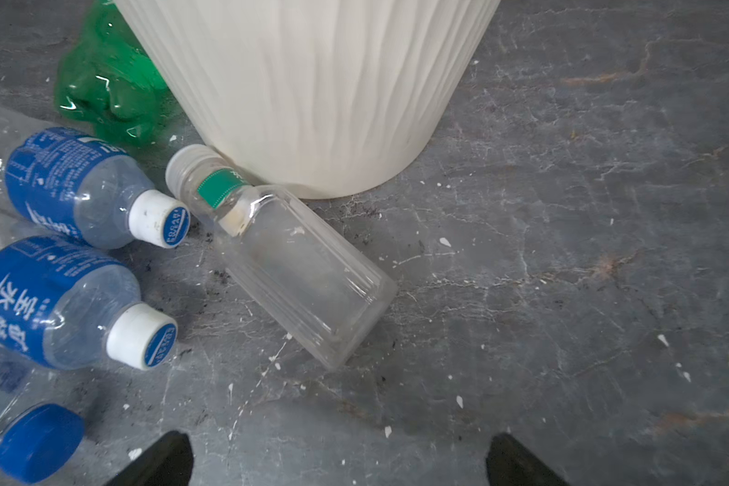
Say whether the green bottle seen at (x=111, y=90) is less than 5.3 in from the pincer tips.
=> No
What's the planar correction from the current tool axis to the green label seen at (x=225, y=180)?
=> Left: 2.7 in, up: 1.9 in
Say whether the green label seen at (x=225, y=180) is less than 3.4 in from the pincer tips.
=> No
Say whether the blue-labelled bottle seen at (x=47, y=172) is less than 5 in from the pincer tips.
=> No
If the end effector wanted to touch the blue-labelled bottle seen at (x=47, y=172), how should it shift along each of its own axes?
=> Left: 6.3 in, up: 2.2 in, forward: 4.6 in
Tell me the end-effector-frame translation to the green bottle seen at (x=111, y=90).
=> Left: 5.9 in, up: 3.7 in, forward: 7.0 in
